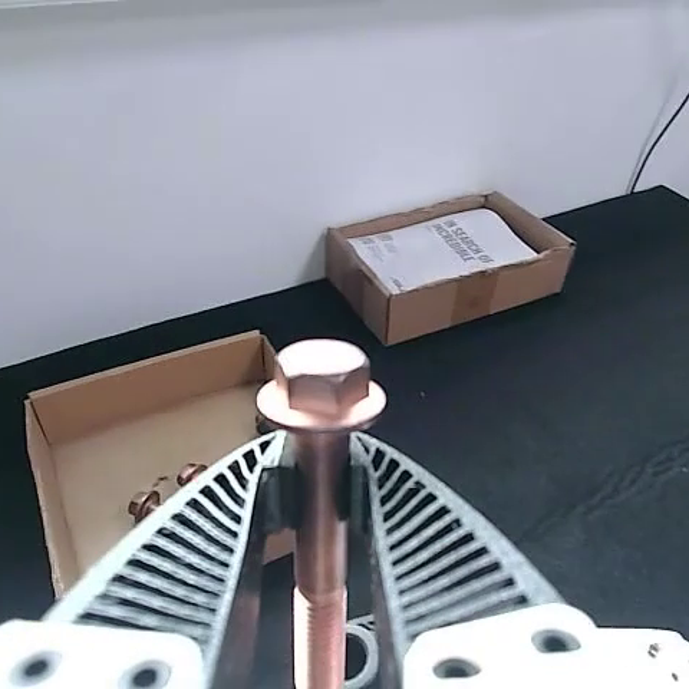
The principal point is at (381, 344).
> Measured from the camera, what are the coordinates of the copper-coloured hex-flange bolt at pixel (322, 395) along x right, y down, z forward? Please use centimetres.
(-1.1, 0.9, 11.4)
